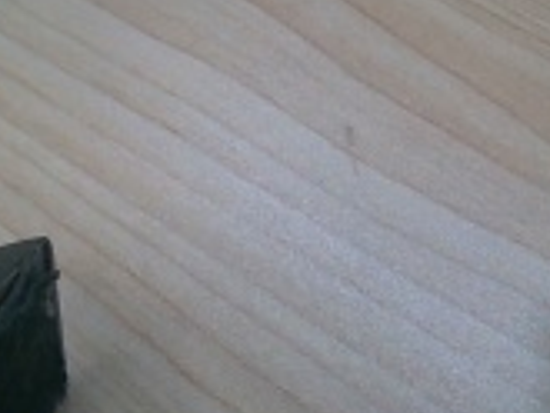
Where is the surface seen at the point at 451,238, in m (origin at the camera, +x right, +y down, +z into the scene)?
(0.028, 0.005, 0.114)

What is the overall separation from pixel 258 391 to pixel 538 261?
4.8cm

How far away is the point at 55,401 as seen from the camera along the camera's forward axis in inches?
3.85

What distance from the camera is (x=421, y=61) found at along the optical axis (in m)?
0.132

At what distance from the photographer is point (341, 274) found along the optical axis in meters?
0.111

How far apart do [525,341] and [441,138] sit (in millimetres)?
37

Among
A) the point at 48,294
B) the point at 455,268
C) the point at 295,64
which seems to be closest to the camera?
the point at 48,294

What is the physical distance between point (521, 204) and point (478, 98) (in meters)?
0.022

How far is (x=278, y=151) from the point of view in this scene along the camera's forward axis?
0.402 feet

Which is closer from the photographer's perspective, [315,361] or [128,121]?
[315,361]

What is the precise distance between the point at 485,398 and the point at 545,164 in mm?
42

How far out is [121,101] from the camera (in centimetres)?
12.8

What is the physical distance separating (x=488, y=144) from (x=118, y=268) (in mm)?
64

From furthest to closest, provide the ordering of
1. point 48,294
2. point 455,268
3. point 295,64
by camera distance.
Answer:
1. point 295,64
2. point 455,268
3. point 48,294

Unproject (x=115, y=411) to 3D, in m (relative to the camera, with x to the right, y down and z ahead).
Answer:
(-0.022, 0.029, 0.101)

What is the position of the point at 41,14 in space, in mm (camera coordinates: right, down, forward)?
(-44, -36, 138)

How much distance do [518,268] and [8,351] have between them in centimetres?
7.5

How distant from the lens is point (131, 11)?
139 mm

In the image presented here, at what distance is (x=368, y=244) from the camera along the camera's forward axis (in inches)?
4.47

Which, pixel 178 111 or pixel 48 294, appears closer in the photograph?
pixel 48 294

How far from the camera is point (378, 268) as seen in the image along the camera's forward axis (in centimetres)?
11.1

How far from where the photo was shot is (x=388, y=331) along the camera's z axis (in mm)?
106

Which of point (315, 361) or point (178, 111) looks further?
point (178, 111)
